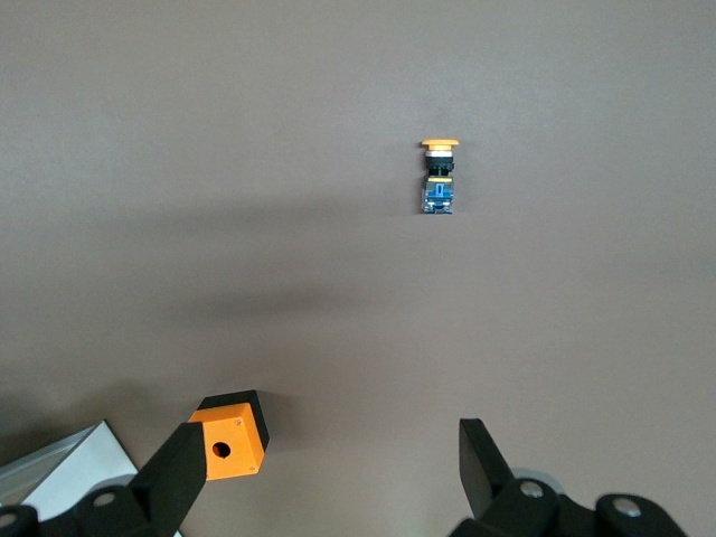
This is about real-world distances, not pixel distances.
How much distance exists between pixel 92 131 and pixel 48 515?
416 mm

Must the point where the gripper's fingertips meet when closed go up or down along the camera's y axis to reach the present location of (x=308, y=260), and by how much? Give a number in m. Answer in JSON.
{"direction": "up", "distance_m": 0.072}

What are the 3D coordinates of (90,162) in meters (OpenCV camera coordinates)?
(-0.307, -0.122, 0.487)

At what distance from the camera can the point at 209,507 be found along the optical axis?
604mm

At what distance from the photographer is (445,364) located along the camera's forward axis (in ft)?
1.768

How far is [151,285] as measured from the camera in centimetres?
52.3

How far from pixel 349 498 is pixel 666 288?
48.6 cm

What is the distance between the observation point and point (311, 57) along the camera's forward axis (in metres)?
0.454

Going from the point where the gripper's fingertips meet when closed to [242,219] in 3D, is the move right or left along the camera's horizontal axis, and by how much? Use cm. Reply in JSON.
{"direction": "left", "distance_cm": 12.6}

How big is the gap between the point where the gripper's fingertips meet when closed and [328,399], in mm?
407

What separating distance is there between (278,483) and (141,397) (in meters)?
0.216

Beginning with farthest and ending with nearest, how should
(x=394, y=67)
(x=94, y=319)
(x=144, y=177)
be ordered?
(x=94, y=319) > (x=144, y=177) > (x=394, y=67)

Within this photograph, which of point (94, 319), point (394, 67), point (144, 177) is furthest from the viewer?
point (94, 319)

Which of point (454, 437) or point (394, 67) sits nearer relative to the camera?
point (394, 67)

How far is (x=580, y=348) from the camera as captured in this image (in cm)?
52.9

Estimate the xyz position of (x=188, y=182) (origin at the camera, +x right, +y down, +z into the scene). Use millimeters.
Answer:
(-195, -99, 490)

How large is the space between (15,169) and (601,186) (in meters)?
0.664

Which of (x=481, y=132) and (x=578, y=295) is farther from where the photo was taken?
(x=578, y=295)

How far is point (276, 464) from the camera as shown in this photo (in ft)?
1.912

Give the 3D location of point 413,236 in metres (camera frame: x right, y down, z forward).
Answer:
(0.061, -0.039, 0.499)

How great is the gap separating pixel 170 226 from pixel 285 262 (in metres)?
0.140

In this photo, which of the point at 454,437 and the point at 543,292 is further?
the point at 454,437

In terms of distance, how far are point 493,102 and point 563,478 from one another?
19.38 inches

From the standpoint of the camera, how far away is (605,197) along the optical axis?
18.98 inches

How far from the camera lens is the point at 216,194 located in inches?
19.40

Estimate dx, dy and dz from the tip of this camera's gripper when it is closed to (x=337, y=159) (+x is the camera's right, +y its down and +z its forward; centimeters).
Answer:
(-1.5, -18.2, 31.6)

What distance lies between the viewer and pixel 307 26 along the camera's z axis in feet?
1.463
